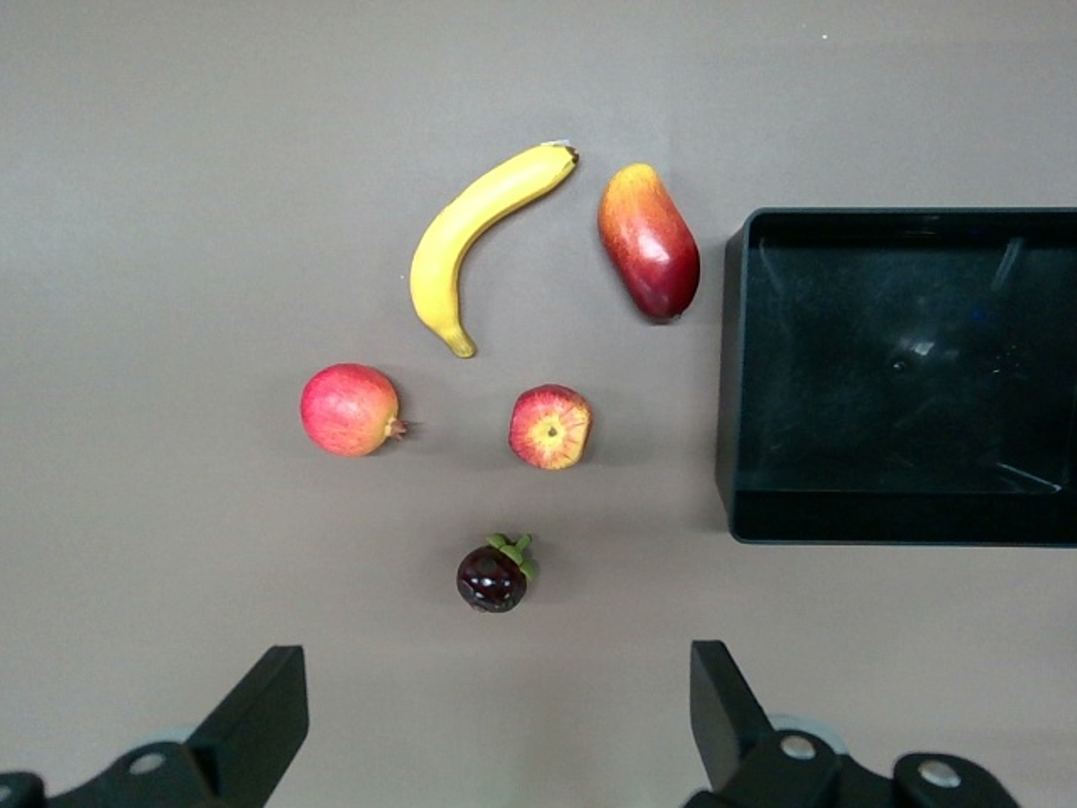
Question: Determine whether the red fruit at x=349, y=404 is down or up from the banana in the image.
Answer: down

Question: I need to know whether the red fruit at x=349, y=404 is narrow enough for fingers that open to 40 mm. Is it? Yes or no?
Answer: no

Question: In relation to the banana, is the red fruit at x=349, y=404 right or left in the image?
Answer: left

